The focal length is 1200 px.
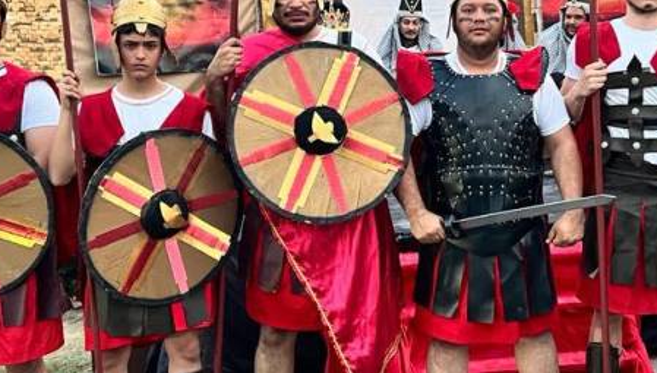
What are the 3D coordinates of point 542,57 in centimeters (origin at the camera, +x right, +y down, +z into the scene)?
(69, -42, 385)

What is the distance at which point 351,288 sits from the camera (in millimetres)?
3696

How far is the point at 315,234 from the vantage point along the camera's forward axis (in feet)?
12.1

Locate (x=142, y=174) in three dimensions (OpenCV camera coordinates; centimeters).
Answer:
(-54, -3, 354)

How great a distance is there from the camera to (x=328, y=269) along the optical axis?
3.70 m

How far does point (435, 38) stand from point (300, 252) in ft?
11.6

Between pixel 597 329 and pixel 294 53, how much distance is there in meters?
1.46

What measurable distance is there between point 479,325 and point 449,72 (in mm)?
822

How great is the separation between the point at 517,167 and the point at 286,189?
754 millimetres

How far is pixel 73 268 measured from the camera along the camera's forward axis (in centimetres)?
381

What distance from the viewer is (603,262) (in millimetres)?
3732

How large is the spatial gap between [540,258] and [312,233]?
767 millimetres

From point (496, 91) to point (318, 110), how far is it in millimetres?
605

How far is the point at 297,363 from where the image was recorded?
511 cm

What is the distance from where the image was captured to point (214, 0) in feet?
22.6

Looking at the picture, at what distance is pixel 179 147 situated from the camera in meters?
3.59

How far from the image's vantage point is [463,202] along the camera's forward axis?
3.81 metres

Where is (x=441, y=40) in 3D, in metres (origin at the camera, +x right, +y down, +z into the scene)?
(0.66, -0.86, 7.03)
